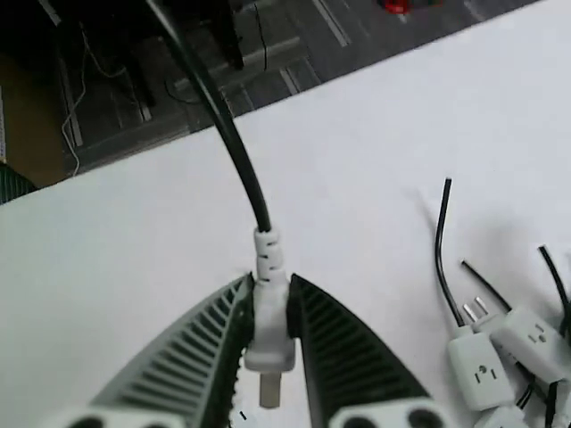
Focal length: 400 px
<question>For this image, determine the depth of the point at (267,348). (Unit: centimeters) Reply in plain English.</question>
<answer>From the viewpoint of this photo, the point at (267,348) is 12.2 cm away.</answer>
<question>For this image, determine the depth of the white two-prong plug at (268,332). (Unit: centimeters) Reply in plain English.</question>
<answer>From the viewpoint of this photo, the white two-prong plug at (268,332) is 12.2 cm away.</answer>
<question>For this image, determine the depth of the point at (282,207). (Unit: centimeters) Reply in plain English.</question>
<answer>From the viewpoint of this photo, the point at (282,207) is 37.8 cm away.</answer>
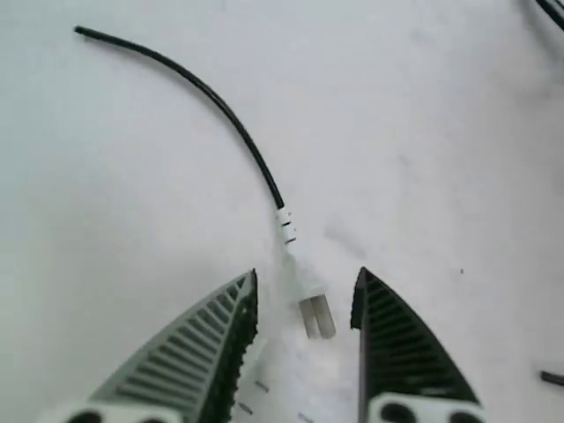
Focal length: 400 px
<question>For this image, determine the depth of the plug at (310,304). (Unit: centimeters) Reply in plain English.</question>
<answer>From the viewpoint of this photo, the plug at (310,304) is 17.2 cm away.</answer>
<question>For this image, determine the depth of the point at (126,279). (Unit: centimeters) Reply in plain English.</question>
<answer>From the viewpoint of this photo, the point at (126,279) is 19.0 cm away.</answer>
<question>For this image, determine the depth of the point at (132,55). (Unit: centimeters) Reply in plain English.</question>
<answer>From the viewpoint of this photo, the point at (132,55) is 18.2 cm away.</answer>
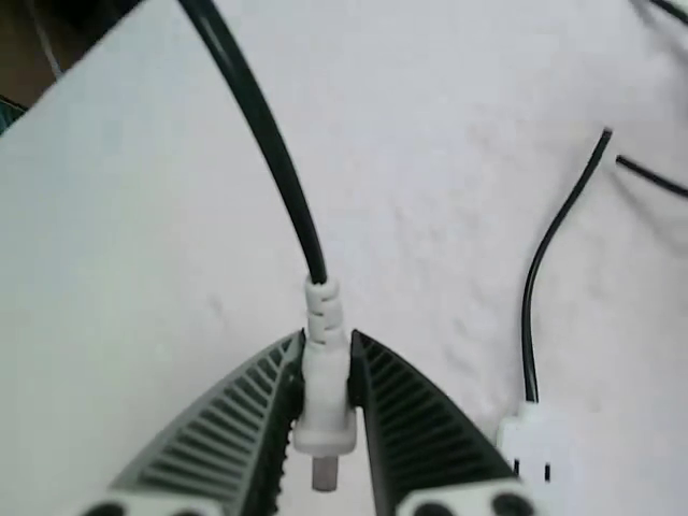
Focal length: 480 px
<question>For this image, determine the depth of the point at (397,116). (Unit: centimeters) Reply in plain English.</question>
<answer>From the viewpoint of this photo, the point at (397,116) is 27.3 cm away.</answer>
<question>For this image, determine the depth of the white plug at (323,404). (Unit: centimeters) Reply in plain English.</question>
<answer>From the viewpoint of this photo, the white plug at (323,404) is 11.9 cm away.</answer>
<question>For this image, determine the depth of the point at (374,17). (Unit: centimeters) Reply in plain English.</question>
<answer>From the viewpoint of this photo, the point at (374,17) is 28.9 cm away.</answer>
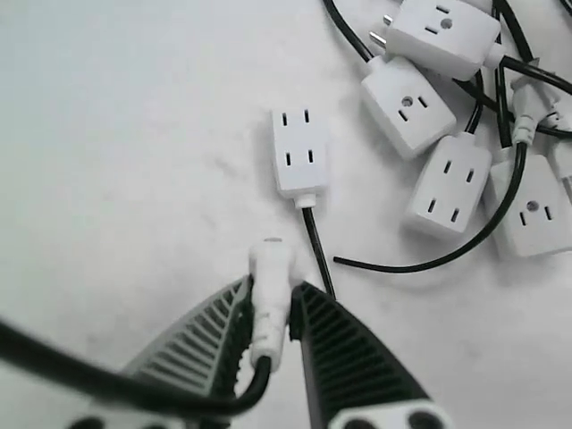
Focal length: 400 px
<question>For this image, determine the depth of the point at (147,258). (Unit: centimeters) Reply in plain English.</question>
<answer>From the viewpoint of this photo, the point at (147,258) is 24.8 cm away.</answer>
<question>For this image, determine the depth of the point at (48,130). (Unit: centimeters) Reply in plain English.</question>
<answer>From the viewpoint of this photo, the point at (48,130) is 27.3 cm away.</answer>
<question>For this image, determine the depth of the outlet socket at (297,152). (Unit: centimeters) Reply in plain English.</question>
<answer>From the viewpoint of this photo, the outlet socket at (297,152) is 22.4 cm away.</answer>
